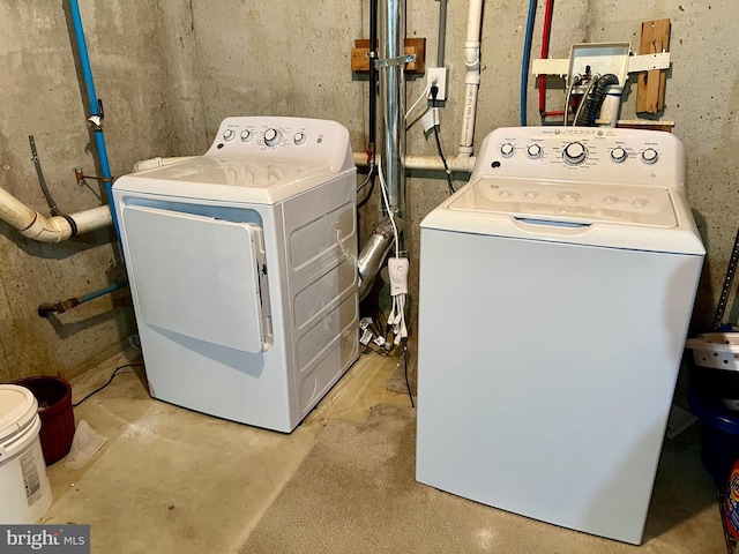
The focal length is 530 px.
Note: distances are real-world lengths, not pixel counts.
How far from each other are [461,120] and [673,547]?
1544 millimetres

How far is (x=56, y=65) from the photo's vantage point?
6.36 ft

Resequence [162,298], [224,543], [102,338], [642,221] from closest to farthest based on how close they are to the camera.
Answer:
1. [642,221]
2. [224,543]
3. [162,298]
4. [102,338]

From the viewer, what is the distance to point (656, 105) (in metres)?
1.72

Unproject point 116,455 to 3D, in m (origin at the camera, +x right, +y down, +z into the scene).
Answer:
(-0.84, 0.59, 1.77)

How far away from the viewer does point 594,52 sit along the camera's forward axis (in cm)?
177

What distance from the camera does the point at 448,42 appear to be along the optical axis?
1.99 m

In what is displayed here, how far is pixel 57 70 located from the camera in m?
1.94

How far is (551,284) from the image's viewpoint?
1.22m

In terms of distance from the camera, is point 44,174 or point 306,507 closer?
point 306,507

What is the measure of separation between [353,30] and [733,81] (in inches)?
52.5

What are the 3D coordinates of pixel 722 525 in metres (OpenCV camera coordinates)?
(0.97, 0.69, 1.46)

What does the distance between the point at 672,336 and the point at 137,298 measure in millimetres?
1636

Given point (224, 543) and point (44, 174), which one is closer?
point (224, 543)

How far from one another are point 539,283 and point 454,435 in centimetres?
53

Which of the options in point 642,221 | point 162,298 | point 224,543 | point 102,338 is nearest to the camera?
point 642,221

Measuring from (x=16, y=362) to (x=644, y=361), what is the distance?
6.77 ft

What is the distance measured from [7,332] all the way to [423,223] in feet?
5.20

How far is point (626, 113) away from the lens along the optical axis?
1.80 meters

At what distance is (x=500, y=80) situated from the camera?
1950mm

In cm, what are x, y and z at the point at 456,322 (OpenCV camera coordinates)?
(22, 12, 135)

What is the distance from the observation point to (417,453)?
1.58 meters

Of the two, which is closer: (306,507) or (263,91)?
(306,507)
